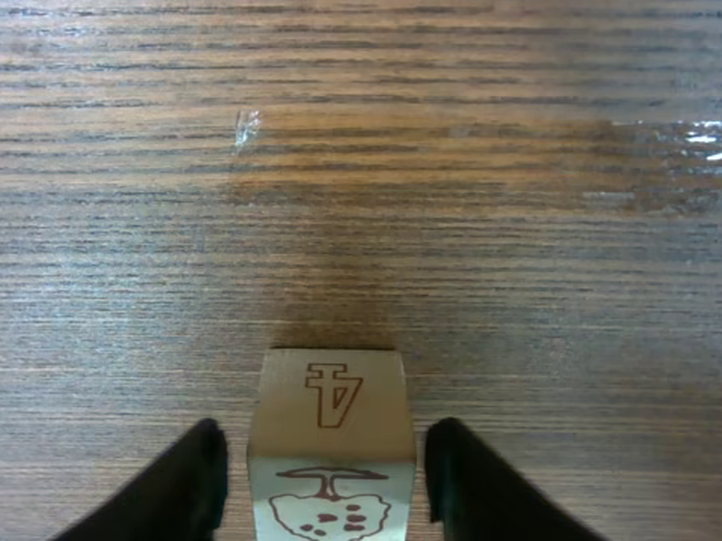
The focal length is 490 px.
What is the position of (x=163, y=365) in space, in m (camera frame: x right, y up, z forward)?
(-0.047, -0.023, 0.113)

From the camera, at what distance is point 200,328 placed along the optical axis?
0.108 meters

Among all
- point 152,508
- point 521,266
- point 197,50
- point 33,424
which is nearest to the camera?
point 152,508

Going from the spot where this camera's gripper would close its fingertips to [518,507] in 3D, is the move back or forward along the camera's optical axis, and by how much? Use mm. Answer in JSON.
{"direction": "back", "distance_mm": 33}

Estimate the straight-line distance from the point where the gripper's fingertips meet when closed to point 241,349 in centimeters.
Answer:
3.1

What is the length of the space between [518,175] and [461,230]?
15 mm

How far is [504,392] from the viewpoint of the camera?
0.119 m

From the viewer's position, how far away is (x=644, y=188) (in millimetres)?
94

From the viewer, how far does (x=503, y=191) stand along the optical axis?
0.306 feet

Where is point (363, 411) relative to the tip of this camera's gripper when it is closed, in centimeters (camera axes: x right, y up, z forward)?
(0.7, 0.6, 0.3)

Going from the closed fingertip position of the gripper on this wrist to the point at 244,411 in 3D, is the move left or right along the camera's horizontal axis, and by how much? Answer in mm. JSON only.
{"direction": "left", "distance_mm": 23}

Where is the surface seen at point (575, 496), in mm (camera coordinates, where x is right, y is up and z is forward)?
(60, -64, 140)

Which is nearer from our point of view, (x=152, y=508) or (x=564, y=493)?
(x=152, y=508)

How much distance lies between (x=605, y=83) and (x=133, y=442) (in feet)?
0.442

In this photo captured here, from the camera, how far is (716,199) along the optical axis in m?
0.096

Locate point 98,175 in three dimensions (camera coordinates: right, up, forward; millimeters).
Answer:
(-50, 18, 90)

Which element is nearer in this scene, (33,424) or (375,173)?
(375,173)

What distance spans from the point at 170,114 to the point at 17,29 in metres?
0.027

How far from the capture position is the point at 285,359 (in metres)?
0.106

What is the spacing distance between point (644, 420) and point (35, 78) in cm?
15.2

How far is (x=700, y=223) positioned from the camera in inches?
3.86

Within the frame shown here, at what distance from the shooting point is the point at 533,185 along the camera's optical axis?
0.305ft

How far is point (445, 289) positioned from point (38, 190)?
84 mm

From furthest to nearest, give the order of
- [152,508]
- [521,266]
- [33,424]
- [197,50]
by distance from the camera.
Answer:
[33,424]
[521,266]
[197,50]
[152,508]

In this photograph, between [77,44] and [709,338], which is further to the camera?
[709,338]

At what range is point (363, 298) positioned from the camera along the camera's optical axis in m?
0.105

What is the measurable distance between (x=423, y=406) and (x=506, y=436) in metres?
0.024
